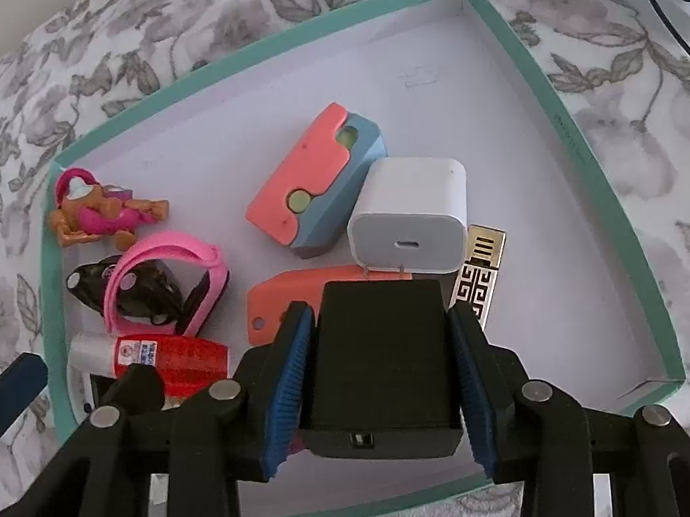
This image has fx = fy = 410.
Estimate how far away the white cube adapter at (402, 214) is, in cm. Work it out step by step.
Real size: about 3.9 cm
Edge pixels: (352, 214), (466, 214)
Apparent size = 466 - 352 = 114 px
Distance = focal length * real size / apparent size = 410 * 3.9 / 114 = 14.0 cm
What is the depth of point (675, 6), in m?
0.180
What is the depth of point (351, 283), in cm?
11.9
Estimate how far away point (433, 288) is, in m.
0.116
